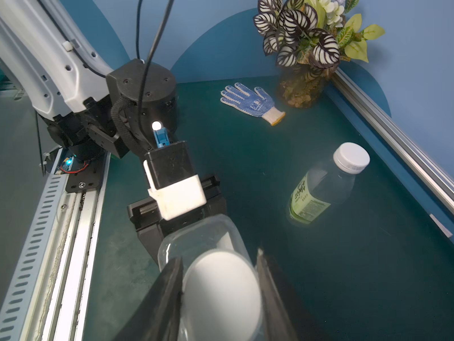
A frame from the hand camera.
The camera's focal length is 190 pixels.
Input: The white bottle cap near <351, 158> is how far from the camera? Answer in a sentence.
Output: In this image, the depth of the white bottle cap near <351, 158> is roughly 26.5 cm.
Input: How long is the slim bottle please? Answer in a sentence.
Output: The real-world length of the slim bottle comes to approximately 17.4 cm.
